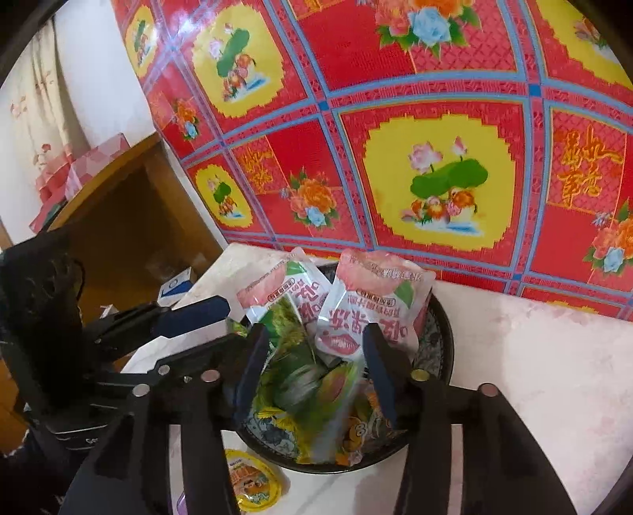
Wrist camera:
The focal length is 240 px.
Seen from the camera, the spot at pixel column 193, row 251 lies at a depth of 47.9 centimeters.
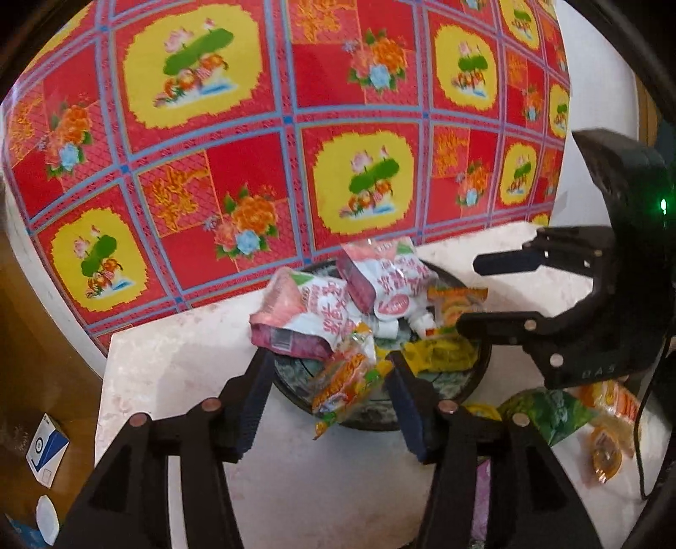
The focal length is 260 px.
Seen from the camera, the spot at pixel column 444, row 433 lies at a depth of 6.6 centimeters.
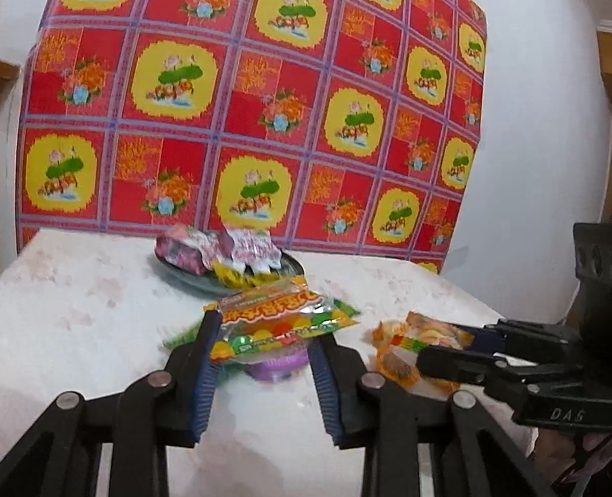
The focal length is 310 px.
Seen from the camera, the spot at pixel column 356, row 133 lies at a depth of 49.6 centimeters.
